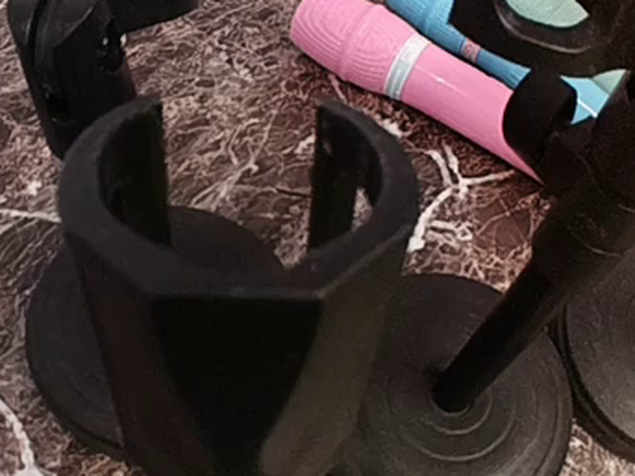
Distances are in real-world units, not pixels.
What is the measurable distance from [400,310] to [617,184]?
14.0 centimetres

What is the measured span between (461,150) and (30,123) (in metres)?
0.227

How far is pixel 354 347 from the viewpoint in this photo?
0.223 ft

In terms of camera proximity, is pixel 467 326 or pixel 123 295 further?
pixel 467 326

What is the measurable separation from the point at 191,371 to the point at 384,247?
0.073 feet

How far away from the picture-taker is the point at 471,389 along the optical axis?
214mm

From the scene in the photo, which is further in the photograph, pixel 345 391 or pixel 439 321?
pixel 439 321

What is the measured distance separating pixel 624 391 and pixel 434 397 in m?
0.089

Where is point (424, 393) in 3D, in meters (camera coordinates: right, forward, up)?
(0.041, 0.234, -0.058)

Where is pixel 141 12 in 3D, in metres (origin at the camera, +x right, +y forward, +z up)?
(-0.038, 0.132, 0.051)

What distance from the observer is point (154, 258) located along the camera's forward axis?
0.191ft

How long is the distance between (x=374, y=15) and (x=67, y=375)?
225 mm

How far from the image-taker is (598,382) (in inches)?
9.75

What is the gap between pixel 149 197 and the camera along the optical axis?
0.286 feet

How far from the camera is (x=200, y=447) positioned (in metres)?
0.066

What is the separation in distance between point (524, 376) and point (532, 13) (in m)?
0.219

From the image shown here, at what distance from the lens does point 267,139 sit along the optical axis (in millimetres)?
315

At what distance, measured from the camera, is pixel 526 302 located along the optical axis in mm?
168

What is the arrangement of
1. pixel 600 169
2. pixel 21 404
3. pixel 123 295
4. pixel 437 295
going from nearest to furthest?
pixel 123 295 → pixel 600 169 → pixel 21 404 → pixel 437 295

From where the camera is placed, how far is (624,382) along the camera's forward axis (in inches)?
9.73

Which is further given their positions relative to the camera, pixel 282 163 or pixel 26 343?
pixel 282 163

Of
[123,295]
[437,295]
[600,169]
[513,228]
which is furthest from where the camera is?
[513,228]

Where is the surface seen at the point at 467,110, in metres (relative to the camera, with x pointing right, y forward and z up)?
(0.076, 0.310, 0.063)
